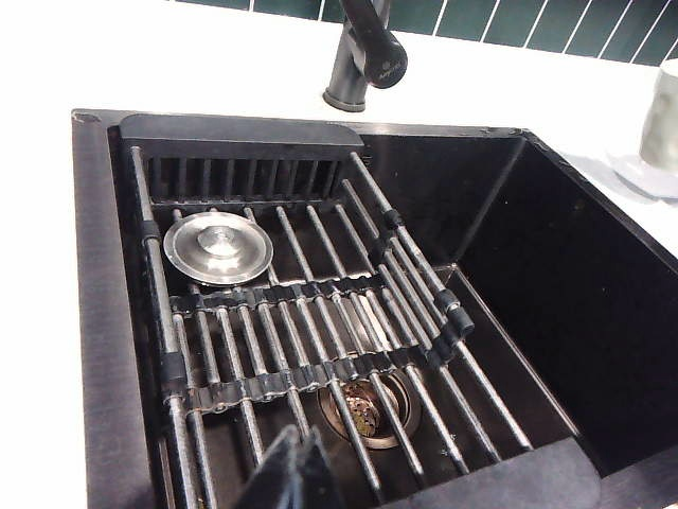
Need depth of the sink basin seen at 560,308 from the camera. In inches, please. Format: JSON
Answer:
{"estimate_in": 21.6}
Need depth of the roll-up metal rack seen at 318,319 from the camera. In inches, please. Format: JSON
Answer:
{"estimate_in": 15.6}
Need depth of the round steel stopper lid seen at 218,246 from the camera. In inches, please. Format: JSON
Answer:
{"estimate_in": 15.3}
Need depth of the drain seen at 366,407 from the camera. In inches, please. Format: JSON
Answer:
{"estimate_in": 20.9}
